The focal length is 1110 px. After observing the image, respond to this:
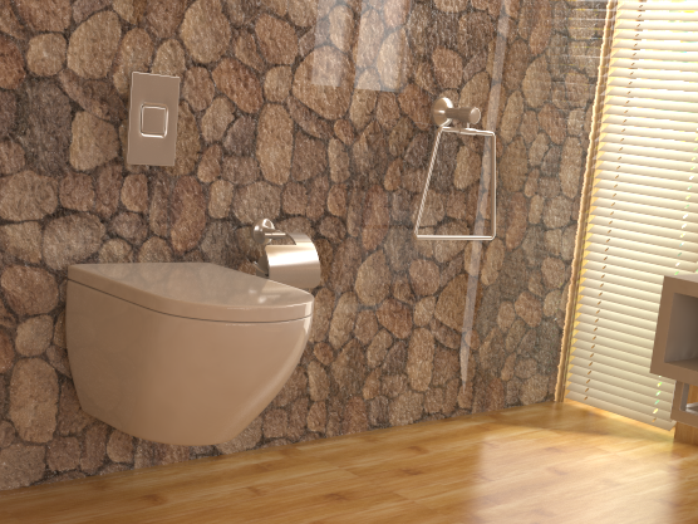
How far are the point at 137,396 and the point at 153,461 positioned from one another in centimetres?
45

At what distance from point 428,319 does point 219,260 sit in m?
0.77

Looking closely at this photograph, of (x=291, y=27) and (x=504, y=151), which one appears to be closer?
(x=291, y=27)

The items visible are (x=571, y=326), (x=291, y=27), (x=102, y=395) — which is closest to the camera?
(x=102, y=395)

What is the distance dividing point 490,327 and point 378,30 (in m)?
1.01

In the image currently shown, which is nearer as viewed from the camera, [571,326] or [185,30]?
[185,30]

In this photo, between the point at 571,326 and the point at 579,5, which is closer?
the point at 579,5

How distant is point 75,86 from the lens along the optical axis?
243 centimetres

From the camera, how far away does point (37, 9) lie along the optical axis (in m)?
2.35

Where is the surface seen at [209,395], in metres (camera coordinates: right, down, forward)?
(-0.28, 0.27, 2.25)

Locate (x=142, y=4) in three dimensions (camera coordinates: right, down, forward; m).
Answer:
(-0.44, -0.55, 2.50)

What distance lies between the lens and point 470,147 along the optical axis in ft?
10.7

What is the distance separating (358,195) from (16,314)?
968 millimetres

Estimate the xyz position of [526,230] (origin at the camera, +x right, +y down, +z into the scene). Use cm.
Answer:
(56, -10, 348)

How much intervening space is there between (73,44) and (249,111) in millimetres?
466

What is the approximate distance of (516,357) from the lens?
355 centimetres

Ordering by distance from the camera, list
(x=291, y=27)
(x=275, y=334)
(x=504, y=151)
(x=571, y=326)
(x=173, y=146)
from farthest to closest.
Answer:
1. (x=571, y=326)
2. (x=504, y=151)
3. (x=291, y=27)
4. (x=173, y=146)
5. (x=275, y=334)

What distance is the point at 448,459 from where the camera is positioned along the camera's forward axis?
301cm

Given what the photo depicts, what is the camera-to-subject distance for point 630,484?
293cm

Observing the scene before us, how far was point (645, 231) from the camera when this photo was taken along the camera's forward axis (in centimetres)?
350

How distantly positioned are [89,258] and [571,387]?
1852 mm

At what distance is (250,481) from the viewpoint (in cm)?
270

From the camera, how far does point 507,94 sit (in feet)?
10.9
